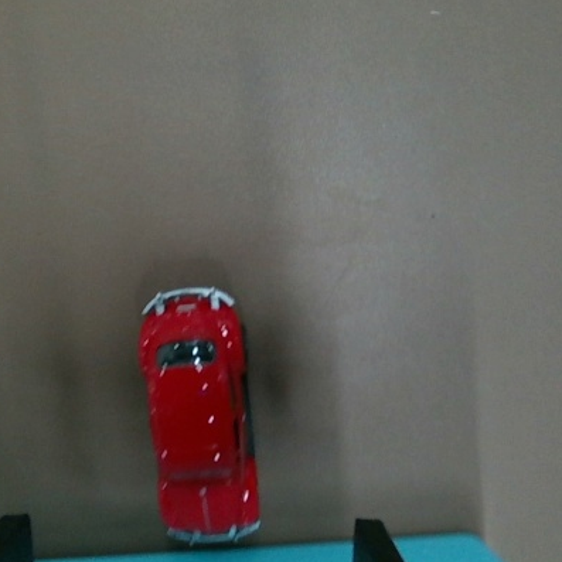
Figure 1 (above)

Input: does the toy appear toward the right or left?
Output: Left
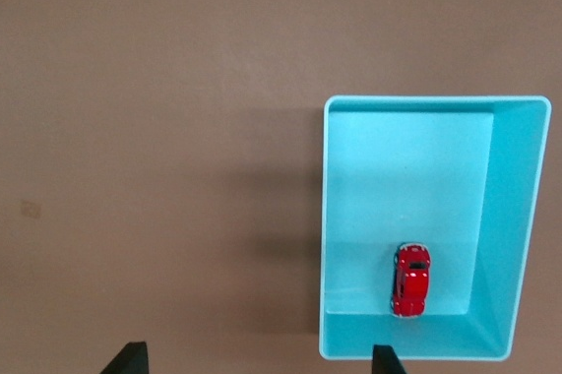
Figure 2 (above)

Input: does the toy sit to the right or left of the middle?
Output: Right
